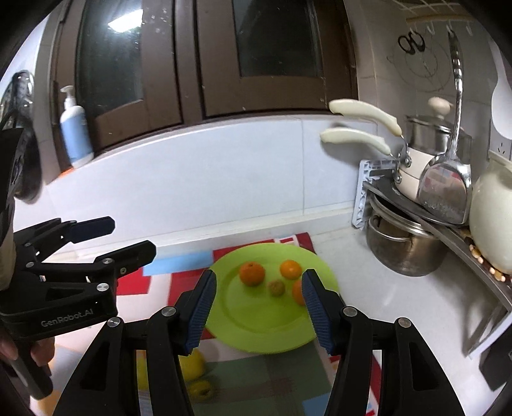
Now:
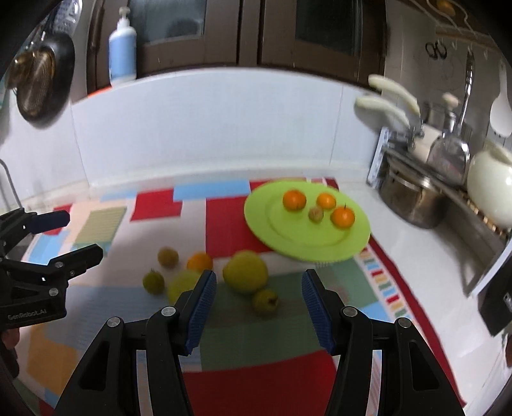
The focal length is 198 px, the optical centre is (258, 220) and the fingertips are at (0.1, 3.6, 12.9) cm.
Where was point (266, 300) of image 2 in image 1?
[198, 392]
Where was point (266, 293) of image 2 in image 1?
[198, 384]
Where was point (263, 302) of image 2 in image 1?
[194, 393]
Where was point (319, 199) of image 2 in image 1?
[282, 268]
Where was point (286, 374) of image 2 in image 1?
out of view
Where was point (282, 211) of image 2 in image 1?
[239, 287]
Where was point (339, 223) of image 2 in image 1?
[299, 300]
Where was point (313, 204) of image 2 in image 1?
[275, 275]
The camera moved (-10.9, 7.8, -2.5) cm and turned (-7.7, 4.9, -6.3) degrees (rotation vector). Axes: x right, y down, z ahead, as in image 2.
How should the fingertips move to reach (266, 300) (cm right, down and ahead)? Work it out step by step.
In image 1: (198, 392)
Lens distortion: too large to triangulate
Estimated depth ≈ 19.3 cm
Right of the camera ≈ 0.8 cm
Down from the camera ≈ 8.4 cm
From the fingertips = (right, down, depth) − fingertips = (0.8, 8.4, 19.3) − (0.1, 3.6, 12.9) = (0.7, 4.8, 6.4) cm
If I closed now, would that point be between the fingertips? no
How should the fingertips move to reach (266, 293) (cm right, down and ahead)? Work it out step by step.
In image 1: (198, 384)
Lens distortion: too large to triangulate
Estimated depth ≈ 19.9 cm
Right of the camera ≈ 0.8 cm
Down from the camera ≈ 7.7 cm
From the fingertips = (right, down, depth) − fingertips = (0.8, 7.7, 19.9) − (0.1, 3.6, 12.9) = (0.7, 4.1, 7.0) cm
If I closed now, would that point be between the fingertips? no
